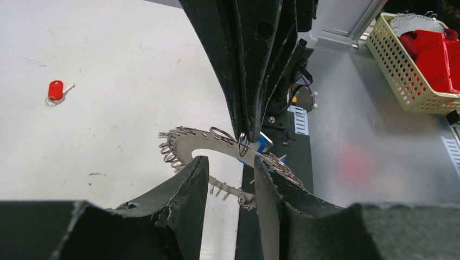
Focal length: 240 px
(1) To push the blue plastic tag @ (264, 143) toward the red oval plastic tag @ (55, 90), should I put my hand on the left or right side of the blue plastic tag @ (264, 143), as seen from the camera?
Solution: right
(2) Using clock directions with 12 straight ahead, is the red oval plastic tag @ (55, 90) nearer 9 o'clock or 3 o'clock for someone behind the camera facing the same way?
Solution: 9 o'clock
